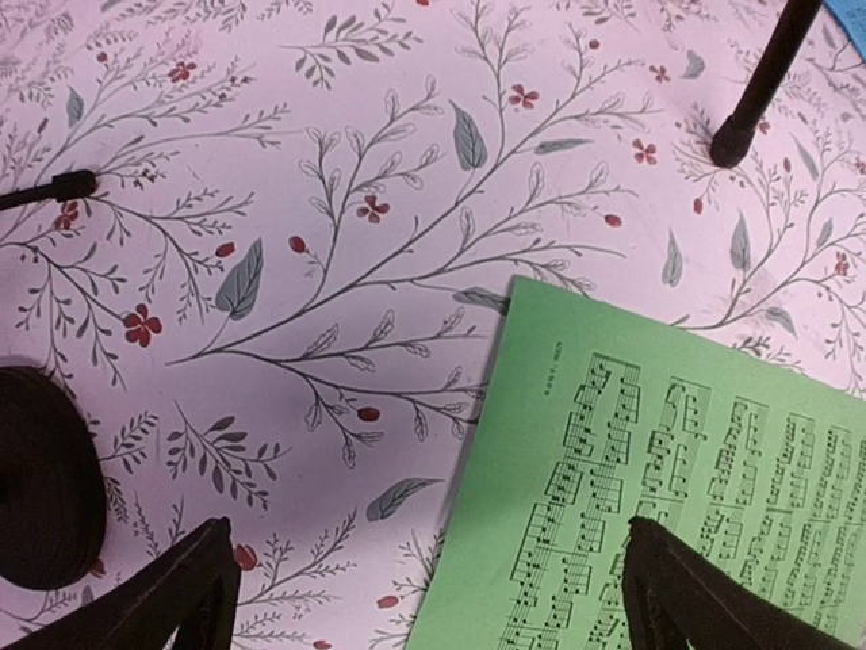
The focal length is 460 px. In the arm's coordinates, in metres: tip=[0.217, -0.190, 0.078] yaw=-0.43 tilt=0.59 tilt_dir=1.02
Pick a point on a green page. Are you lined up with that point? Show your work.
Green page: at (620, 416)
Going straight down, the gripper lands at: (416, 483)
Error right in the picture ~ 0.083 m
Error up in the picture ~ 0.023 m
Picture right, in the arm's axes = (cos(yaw), sin(yaw)) = (cos(-0.43), sin(-0.43)) = (0.909, -0.417)
Picture up, in the arm's axes = (-sin(yaw), cos(yaw)) = (0.417, 0.909)
Move = error right * picture right + error up * picture up = 0.083 * (0.909, -0.417) + 0.023 * (0.417, 0.909) = (0.085, -0.014) m
New position = tip + move = (0.217, -0.190) + (0.085, -0.014) = (0.302, -0.204) m
Distance to move = sqrt(0.085**2 + (-0.014)**2) = 0.086 m
Lined up (within 0.02 m)? 0.086 >= 0.02, so no
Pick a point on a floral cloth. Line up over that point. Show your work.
Floral cloth: at (268, 305)
Going straight down, the gripper lands at: (416, 483)
Error right in the picture ~ -0.058 m
Error up in the picture ~ 0.068 m
Picture right, in the arm's axes = (cos(yaw), sin(yaw)) = (cos(-0.43), sin(-0.43)) = (0.909, -0.417)
Picture up, in the arm's axes = (-sin(yaw), cos(yaw)) = (0.417, 0.909)
Move = error right * picture right + error up * picture up = -0.058 * (0.909, -0.417) + 0.068 * (0.417, 0.909) = (-0.024, 0.086) m
New position = tip + move = (0.217, -0.190) + (-0.024, 0.086) = (0.193, -0.104) m
Distance to move = sqrt((-0.024)**2 + 0.086**2) = 0.089 m
Lined up to begin with (within 0.02 m)? 0.089 >= 0.02, so no
